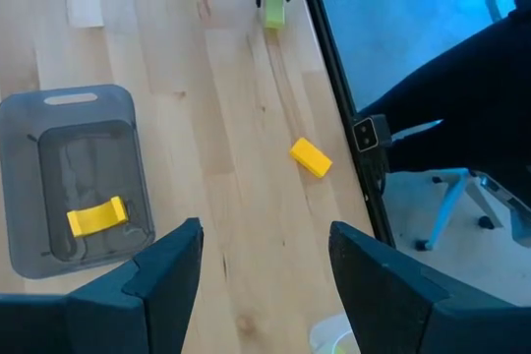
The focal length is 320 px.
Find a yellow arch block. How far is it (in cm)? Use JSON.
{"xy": [93, 219], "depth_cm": 39.1}
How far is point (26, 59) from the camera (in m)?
0.43
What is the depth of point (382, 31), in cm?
158.8
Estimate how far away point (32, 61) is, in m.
0.43
